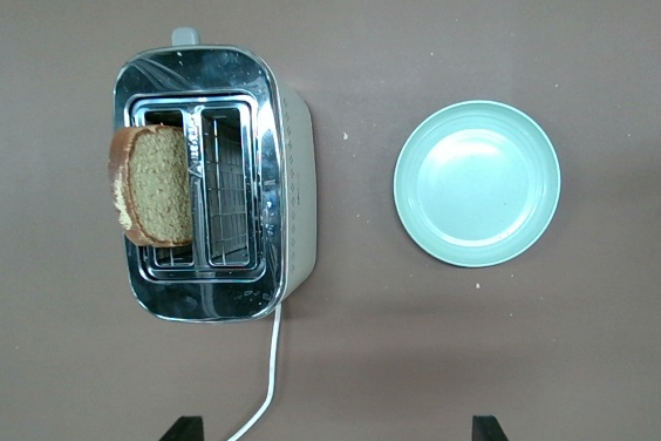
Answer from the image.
> How far is the toaster at x=245, y=124 from me, looking through this camera in mm? Roughly is fine. Don't use digits.
three hundred ninety-four millimetres
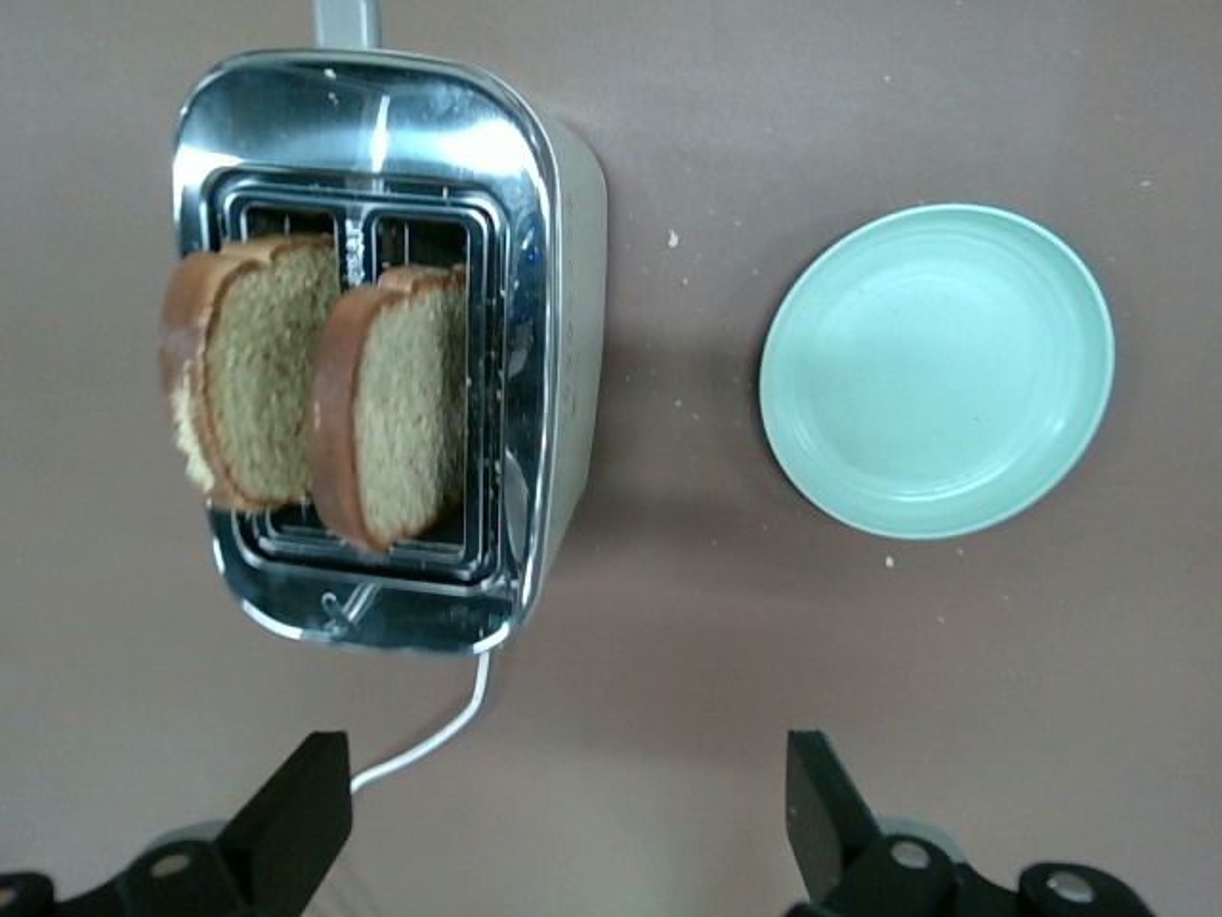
> How far is the toaster at x=409, y=157 from me, looking through this camera in mm? Roughly is fine. Don't use digits.
two hundred sixty-six millimetres
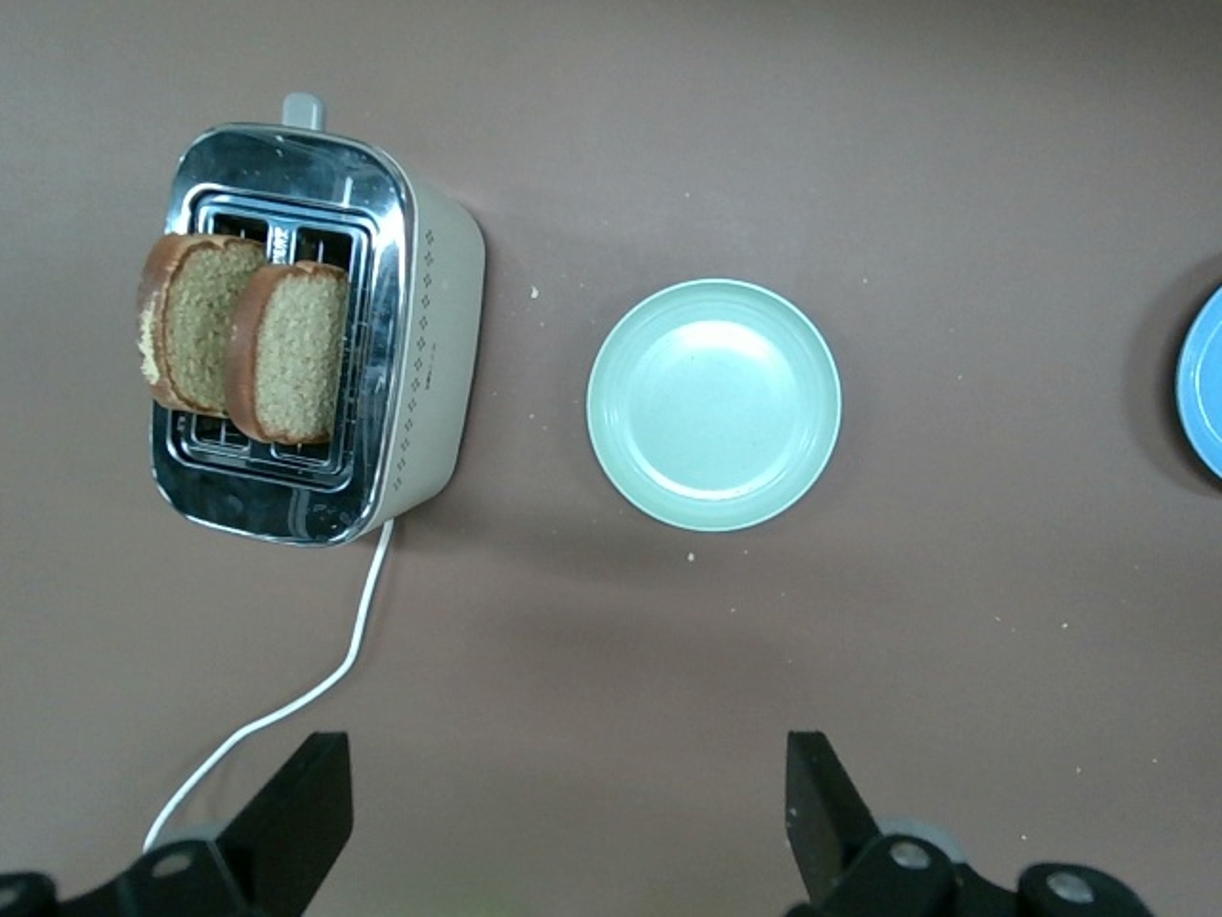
> How far is the toaster at x=319, y=195 from me, looking through this camera in mm? Roughly is fine. Don't use digits.
four hundred twenty-six millimetres
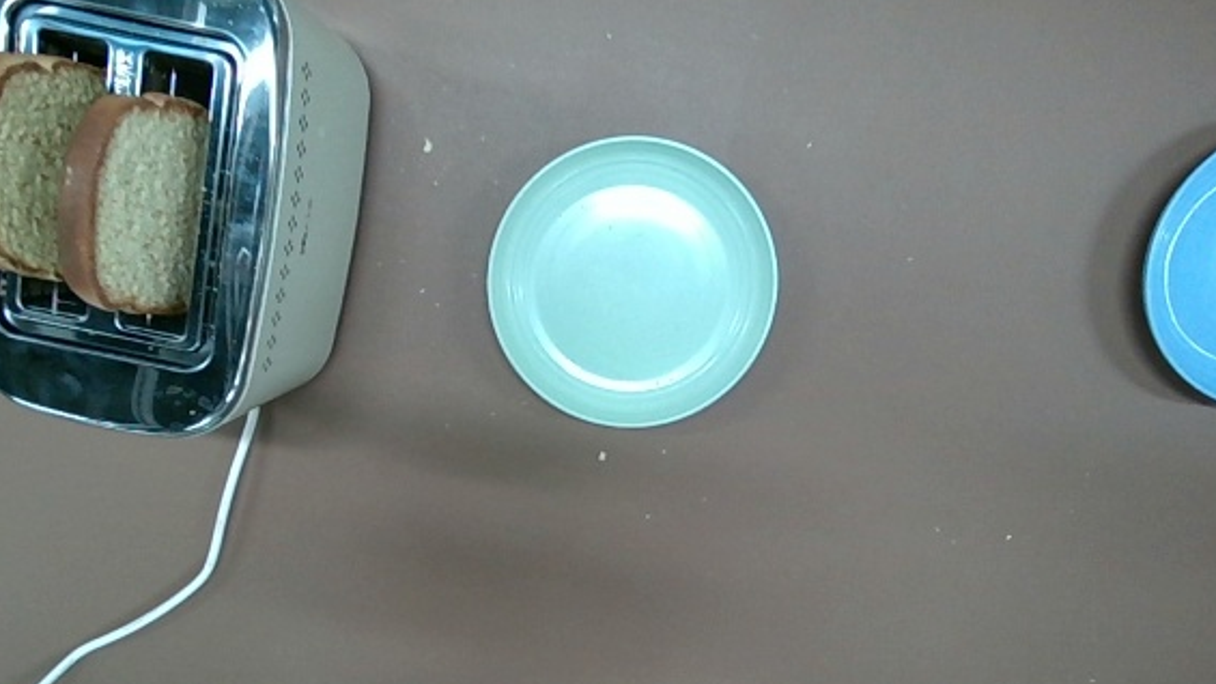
> How far is the mint-green plate at x=631, y=276 from me, looking through this camera in mm? Roughly is fine. Don't use digits.
five hundred eighty-seven millimetres
